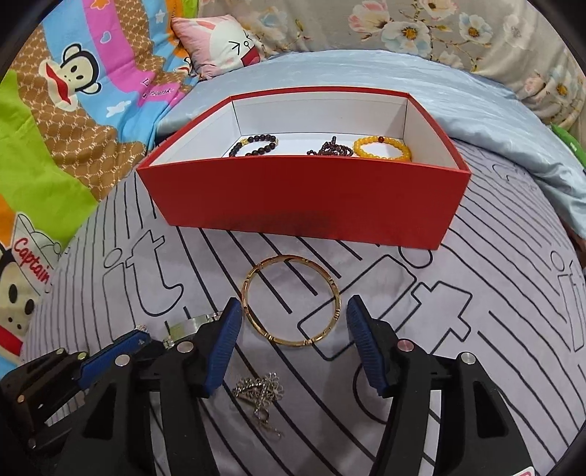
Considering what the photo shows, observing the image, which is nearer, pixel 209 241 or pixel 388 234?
pixel 388 234

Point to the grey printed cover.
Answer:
[494,329]

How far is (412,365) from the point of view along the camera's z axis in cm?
6.3

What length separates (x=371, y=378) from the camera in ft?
0.245

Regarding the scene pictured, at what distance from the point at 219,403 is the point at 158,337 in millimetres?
62

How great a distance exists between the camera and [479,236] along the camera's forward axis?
5.45 inches

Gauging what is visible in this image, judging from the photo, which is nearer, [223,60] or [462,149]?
[462,149]

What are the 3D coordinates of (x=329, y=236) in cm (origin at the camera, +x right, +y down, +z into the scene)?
(2.4, -0.7, 15.4)

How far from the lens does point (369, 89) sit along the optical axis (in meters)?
0.207

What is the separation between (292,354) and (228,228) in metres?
0.107

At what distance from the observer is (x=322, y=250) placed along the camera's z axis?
151 mm

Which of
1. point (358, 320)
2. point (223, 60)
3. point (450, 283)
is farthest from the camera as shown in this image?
point (223, 60)

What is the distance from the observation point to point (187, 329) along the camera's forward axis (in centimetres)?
11.5

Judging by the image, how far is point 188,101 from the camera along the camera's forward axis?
41.0cm

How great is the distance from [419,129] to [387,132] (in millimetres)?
75

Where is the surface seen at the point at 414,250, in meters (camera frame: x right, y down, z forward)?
(0.083, 0.003, 0.142)

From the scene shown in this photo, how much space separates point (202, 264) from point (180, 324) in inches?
2.05

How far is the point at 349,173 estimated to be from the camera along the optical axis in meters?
0.109

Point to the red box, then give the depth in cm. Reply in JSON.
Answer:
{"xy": [293, 197], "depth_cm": 13.3}

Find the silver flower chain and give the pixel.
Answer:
(262, 394)
